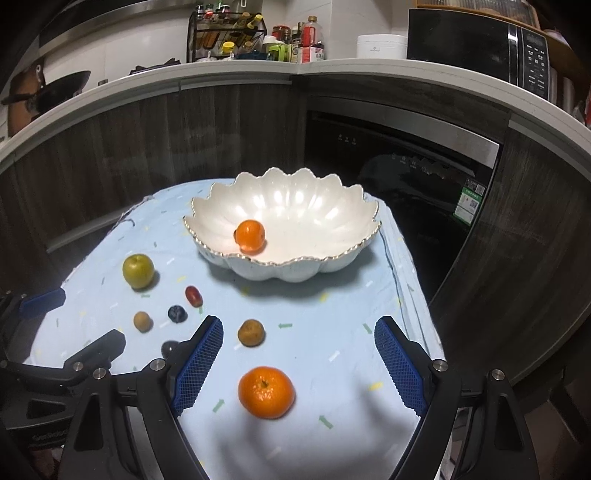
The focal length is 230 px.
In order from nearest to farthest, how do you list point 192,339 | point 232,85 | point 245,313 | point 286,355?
point 192,339 → point 286,355 → point 245,313 → point 232,85

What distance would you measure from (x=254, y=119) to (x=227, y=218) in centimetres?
43.0

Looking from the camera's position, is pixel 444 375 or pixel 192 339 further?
pixel 192 339

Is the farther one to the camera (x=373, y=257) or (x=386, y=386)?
(x=373, y=257)

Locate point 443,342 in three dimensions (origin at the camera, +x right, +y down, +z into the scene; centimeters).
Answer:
(37.7, 22.7, 47.1)

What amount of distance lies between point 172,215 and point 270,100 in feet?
1.577

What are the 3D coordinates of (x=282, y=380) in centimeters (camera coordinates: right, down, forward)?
(-1.2, 9.9, 16.0)

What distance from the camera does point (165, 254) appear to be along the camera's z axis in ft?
1.041

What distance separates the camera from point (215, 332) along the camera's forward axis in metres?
0.103

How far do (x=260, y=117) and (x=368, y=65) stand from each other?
14.96 inches

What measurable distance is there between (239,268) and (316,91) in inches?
24.70

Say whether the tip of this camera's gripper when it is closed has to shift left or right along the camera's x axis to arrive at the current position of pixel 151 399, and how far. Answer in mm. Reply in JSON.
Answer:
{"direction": "left", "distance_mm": 49}

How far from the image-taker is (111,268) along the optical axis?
0.281m

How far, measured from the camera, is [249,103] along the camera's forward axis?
1.869 feet

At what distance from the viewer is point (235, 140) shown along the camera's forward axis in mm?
626

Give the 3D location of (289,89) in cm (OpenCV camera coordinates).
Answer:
(-2.9, -54.2, 60.1)

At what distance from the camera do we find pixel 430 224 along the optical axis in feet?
1.433

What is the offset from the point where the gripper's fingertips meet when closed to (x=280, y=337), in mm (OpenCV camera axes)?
(-19, 50, 97)

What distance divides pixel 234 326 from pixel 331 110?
0.608 meters

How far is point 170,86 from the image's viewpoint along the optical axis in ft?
1.355

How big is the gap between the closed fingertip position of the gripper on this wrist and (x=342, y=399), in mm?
109

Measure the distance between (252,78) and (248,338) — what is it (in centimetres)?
69.0

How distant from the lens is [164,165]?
21.42 inches

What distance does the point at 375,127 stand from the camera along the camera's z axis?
0.466 m

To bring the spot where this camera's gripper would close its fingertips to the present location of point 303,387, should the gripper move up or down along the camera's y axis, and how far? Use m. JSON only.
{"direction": "down", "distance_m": 0.084}

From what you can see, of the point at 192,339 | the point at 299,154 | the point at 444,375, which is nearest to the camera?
the point at 444,375

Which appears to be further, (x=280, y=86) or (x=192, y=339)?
(x=280, y=86)
